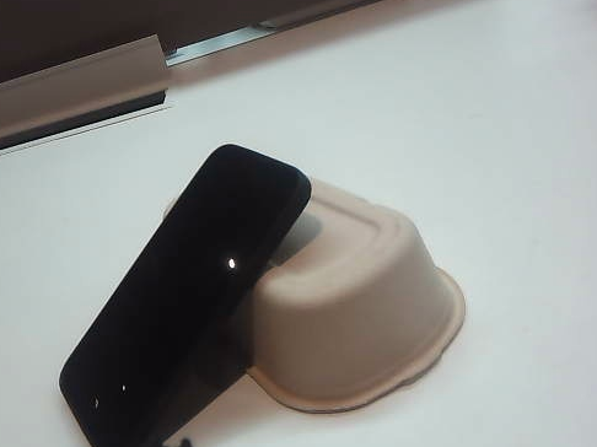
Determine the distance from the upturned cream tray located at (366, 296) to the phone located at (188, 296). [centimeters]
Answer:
8.0 cm.
